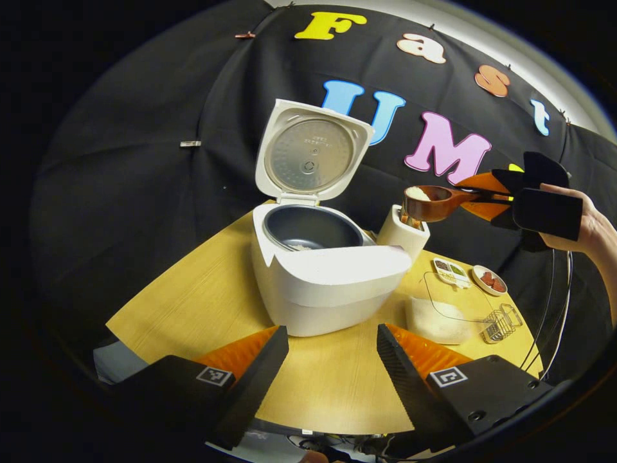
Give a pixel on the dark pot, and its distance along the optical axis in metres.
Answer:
[310, 226], 0.503 metres

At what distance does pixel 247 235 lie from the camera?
0.590 metres

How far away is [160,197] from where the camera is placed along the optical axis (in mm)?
668

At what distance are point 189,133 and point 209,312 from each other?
2.591ft

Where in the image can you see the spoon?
[432, 201]

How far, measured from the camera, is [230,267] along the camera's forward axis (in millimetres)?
451

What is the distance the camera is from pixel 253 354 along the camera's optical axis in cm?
10.0

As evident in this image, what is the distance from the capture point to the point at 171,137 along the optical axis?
592mm

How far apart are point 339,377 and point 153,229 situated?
860 mm

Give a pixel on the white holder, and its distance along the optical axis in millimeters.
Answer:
(402, 235), 523 millimeters

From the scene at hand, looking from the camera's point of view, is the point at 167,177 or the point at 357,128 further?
the point at 167,177

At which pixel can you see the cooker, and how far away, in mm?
[323, 283], 225 mm

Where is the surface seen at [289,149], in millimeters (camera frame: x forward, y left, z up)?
(394, 42, 192)

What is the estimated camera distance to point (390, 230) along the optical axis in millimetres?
553

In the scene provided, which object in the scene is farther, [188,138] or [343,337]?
[188,138]

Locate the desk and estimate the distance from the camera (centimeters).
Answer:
(195, 302), 33.3 centimeters

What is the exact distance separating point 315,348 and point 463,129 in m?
0.977

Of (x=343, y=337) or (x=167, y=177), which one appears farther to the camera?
(x=167, y=177)

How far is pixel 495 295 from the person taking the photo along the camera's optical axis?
53.7 cm

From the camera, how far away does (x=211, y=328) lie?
0.956 ft

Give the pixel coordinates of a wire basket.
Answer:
(500, 321)

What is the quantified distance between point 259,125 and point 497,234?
4.181 ft

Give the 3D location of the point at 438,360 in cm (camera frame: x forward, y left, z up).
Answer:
(7.4, -6.9, -8.1)
